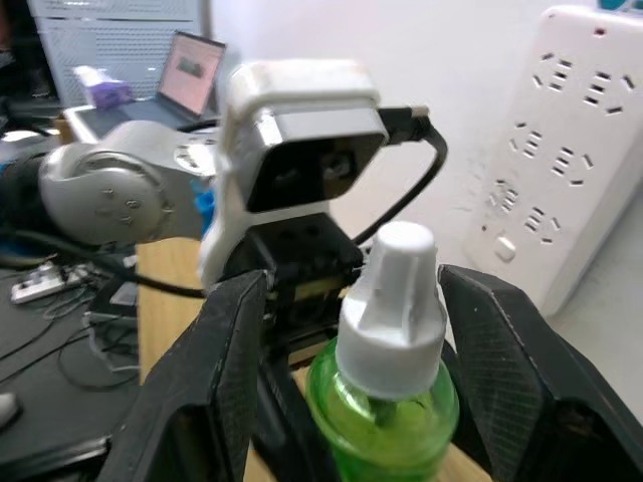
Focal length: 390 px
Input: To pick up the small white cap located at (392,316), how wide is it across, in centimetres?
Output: 2.3 centimetres
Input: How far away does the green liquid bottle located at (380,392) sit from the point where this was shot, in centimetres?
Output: 9.0 centimetres
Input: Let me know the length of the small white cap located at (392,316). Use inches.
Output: 1.6 inches
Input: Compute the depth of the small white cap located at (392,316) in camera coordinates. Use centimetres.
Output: 8.6 centimetres
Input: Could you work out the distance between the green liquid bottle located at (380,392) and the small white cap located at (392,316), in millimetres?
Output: 19 millimetres
